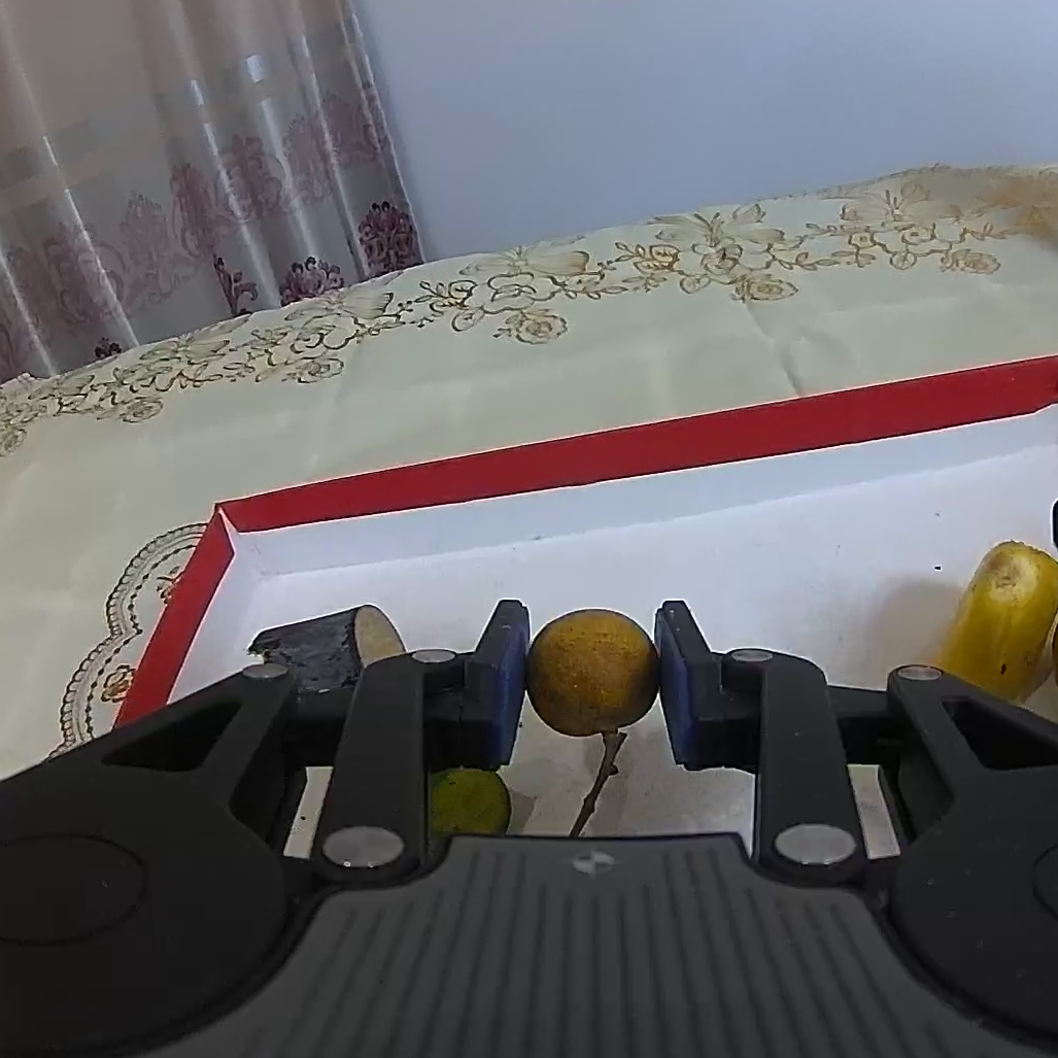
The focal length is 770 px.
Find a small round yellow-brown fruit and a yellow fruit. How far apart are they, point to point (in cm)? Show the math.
Small round yellow-brown fruit: at (594, 668), depth: about 12.7 cm
Yellow fruit: at (1012, 598), depth: about 15.7 cm
Difference across the image: about 9.7 cm
Depth difference = 15.7 - 12.7 = 3.0 cm
Total distance = sqrt(difference across the image^2 + depth difference^2) = sqrt(9.7^2 + 3.0^2) = 10.2 cm
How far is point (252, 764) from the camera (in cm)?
7.3
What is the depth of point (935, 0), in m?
0.776
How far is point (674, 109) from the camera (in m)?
0.989
